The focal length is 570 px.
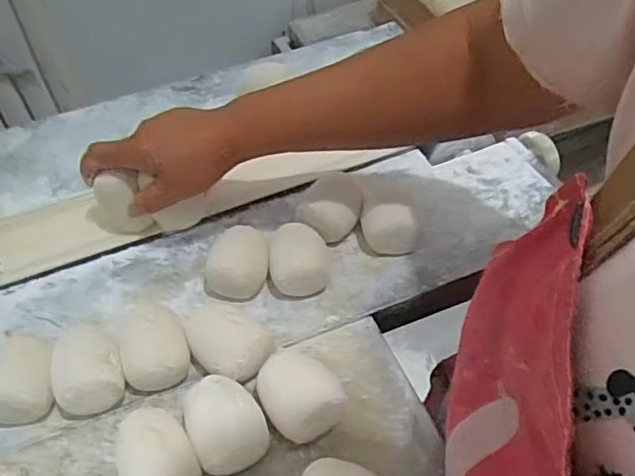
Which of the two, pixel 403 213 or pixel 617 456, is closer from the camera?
pixel 617 456

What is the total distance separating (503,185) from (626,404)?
37.6cm

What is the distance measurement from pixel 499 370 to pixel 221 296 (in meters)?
0.252

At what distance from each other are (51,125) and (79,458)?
419mm

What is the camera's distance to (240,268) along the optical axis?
461 mm

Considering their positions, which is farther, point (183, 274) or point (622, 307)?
point (183, 274)

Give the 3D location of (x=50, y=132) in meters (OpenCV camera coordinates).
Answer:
(-0.310, -0.123, 0.656)

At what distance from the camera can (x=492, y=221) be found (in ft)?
1.767

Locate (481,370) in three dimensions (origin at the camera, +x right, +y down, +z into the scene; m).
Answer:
(0.097, 0.078, 0.338)

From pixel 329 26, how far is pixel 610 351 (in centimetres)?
156.9

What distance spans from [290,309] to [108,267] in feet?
0.577

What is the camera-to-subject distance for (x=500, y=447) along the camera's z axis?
31.1 cm

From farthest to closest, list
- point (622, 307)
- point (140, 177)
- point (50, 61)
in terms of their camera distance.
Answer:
point (50, 61) → point (140, 177) → point (622, 307)

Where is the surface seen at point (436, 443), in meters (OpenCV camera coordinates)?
(0.084, 0.147, 0.403)

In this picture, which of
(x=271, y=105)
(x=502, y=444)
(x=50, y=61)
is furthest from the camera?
(x=50, y=61)

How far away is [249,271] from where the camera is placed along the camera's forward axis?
46.4 cm

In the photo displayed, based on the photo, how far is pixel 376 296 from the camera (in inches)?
19.14

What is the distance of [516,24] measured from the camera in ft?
1.068

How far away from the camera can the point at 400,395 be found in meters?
0.432

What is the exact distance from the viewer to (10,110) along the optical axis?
1.234 m

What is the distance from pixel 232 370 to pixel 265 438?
5.4 cm

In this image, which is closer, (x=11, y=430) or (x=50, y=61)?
(x=11, y=430)

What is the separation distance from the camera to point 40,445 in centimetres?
40.8
